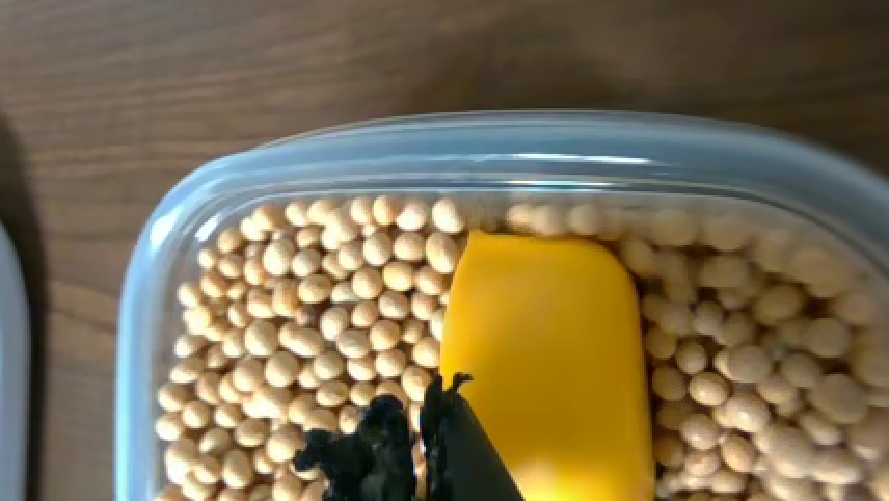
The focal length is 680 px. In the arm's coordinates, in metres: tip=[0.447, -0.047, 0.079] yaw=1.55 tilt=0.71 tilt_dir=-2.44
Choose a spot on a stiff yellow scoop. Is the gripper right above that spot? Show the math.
Stiff yellow scoop: pixel (543, 335)
Spot straight below the gripper: (572, 380)
Gap right in the image ≈ 0.014 m (as if seen from straight overhead; perspective puts the point's pixel left of the landing spot)
Gap up in the image ≈ 0.016 m
Image right, in the arm's axes = (cos(yaw), sin(yaw)) = (cos(1.55), sin(1.55)) = (0.021, 1.000)
Image up, in the arm's axes = (-sin(yaw), cos(yaw)) = (-1.000, 0.021)
Move = gap right × image right + gap up × image up = 0.014 × (0.021, 1.000) + 0.016 × (-1.000, 0.021) = (-0.016, 0.014) m
Goal = tip + move = (0.447, -0.047) + (-0.016, 0.014) = (0.431, -0.033) m
Distance to move = √((-0.016)² + 0.014²) = 0.021 m
Lined up (within 0.02 m)? 0.021 ≥ 0.02, so no
